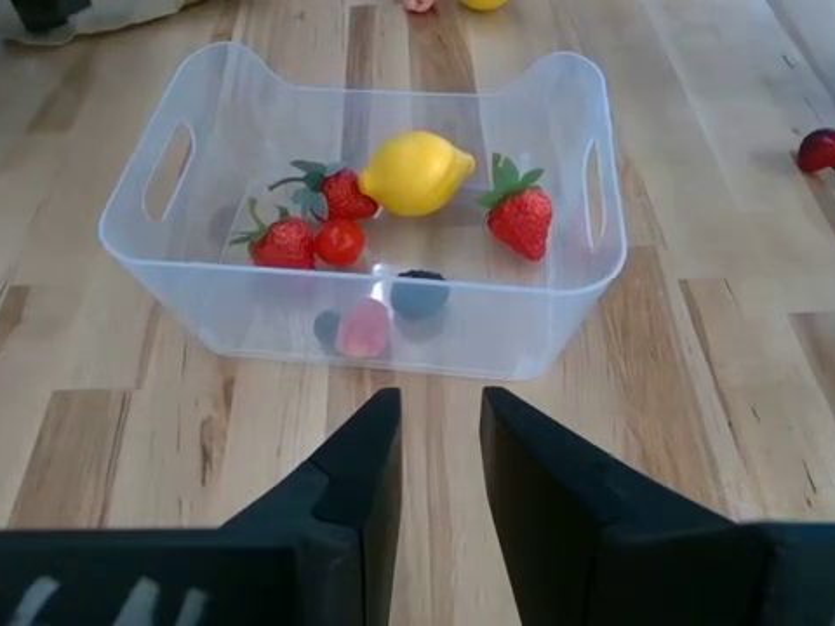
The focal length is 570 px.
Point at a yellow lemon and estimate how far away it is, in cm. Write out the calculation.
Location: (416, 171)
Edges: (389, 211), (440, 138)
Size in the image = √((440 - 389)² + (211 - 138)²) = 89 px
Real size ≈ 4.4 cm
Distance from the camera = focal length · real size / size in the image = 570 · 4.4 / 89 = 28.2 cm
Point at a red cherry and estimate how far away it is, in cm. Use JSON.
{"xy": [827, 145], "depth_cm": 31.4}
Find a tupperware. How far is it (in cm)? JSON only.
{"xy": [258, 122], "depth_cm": 34.2}
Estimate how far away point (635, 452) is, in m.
0.243
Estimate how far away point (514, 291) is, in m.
0.198
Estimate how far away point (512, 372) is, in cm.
25.8
